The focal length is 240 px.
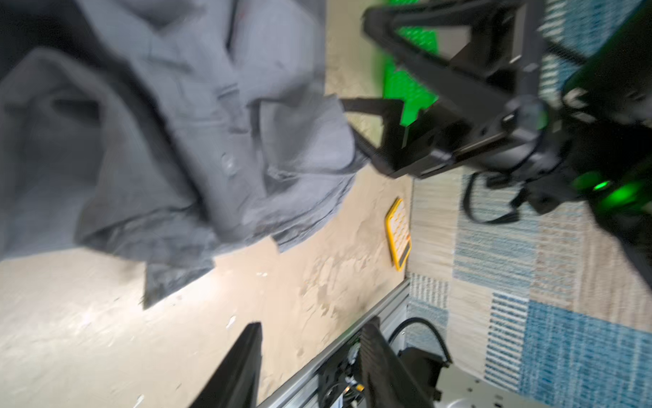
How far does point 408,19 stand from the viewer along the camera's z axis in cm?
12.4

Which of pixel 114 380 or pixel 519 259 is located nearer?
pixel 114 380

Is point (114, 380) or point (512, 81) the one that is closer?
point (512, 81)

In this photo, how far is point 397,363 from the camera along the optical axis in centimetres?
7.3

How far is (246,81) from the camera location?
184mm

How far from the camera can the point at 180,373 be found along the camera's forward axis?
0.197m

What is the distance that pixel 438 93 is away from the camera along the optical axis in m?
0.125

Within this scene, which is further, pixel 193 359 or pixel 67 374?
pixel 193 359

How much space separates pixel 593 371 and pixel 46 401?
2.576ft

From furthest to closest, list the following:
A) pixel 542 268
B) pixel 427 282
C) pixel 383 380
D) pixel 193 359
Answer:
1. pixel 427 282
2. pixel 542 268
3. pixel 193 359
4. pixel 383 380

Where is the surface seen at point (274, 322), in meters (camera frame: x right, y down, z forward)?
(-0.062, 0.129, 0.280)

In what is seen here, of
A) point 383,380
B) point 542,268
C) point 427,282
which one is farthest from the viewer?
point 427,282

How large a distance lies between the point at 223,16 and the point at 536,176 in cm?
24.5

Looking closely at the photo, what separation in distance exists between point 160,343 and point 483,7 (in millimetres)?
290

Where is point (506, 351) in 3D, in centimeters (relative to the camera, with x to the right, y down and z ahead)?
(40.3, 30.9, 57.6)

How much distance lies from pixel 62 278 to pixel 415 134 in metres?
0.270

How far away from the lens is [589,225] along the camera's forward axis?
48.6cm

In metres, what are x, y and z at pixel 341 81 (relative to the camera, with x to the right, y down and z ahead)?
(0.019, -0.159, 0.333)

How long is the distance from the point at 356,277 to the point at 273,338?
0.632 feet

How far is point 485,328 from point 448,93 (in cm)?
65.6

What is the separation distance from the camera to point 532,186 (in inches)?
7.30

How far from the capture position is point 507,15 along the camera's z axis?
122 millimetres

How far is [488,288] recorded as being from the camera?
587mm
